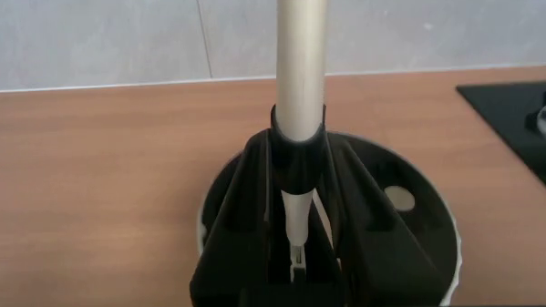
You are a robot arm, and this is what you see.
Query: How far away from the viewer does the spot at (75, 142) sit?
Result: about 45.6 centimetres
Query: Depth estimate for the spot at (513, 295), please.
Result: about 30.0 centimetres
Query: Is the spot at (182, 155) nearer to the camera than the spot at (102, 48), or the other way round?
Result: the spot at (182, 155)
